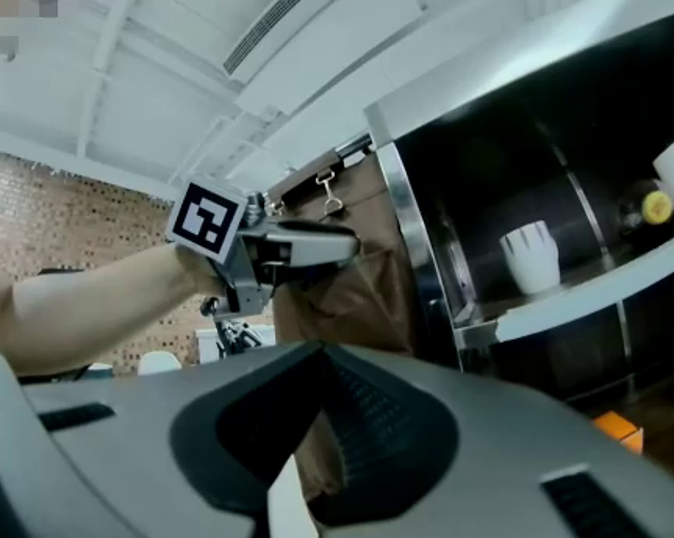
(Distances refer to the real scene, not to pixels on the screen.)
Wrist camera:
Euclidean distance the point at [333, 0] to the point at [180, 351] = 135.1 in
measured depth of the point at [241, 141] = 89.8 in
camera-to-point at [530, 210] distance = 14.6 in
